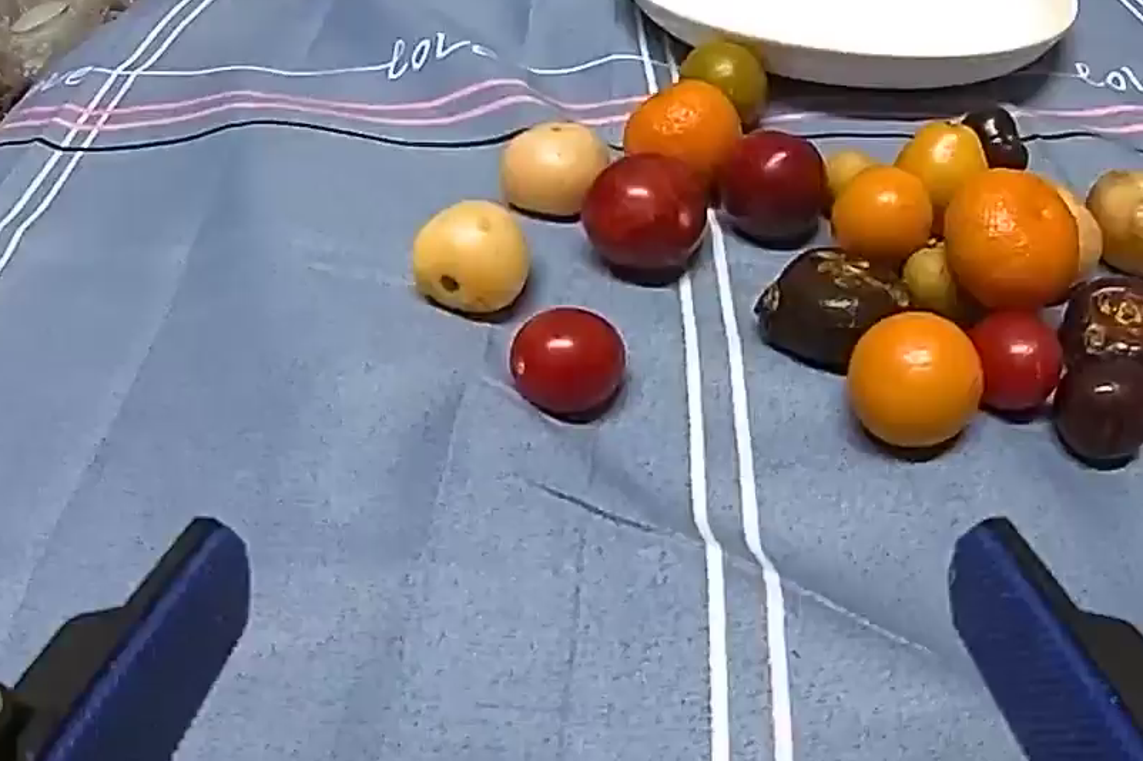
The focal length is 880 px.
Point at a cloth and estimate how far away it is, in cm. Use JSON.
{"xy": [567, 717], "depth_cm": 17.6}
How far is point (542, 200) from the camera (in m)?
0.324
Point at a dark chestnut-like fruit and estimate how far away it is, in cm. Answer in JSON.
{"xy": [821, 299], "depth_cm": 25.3}
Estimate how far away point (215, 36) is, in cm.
48.5
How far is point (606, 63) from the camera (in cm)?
42.1
